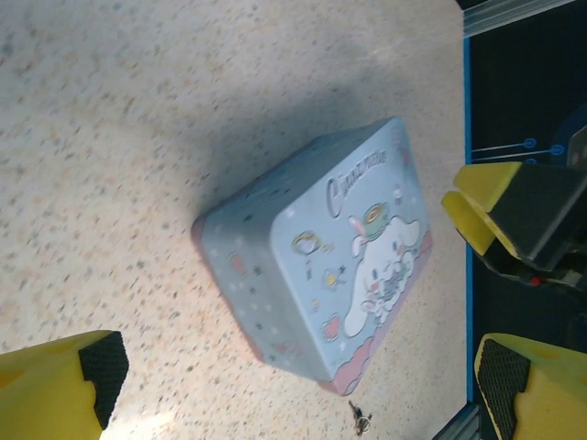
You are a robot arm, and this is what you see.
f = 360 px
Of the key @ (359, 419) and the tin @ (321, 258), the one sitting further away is the key.
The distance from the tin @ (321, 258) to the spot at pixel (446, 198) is 19.1 cm.
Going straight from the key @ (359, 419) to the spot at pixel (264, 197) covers 27.5 cm.
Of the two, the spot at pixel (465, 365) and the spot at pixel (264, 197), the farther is the spot at pixel (465, 365).
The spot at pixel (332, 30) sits 34.5 cm from the camera.
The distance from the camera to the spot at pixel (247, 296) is 21.3 cm.
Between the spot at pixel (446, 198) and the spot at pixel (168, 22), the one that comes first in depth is the spot at pixel (168, 22).
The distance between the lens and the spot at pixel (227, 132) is 24.8 cm.
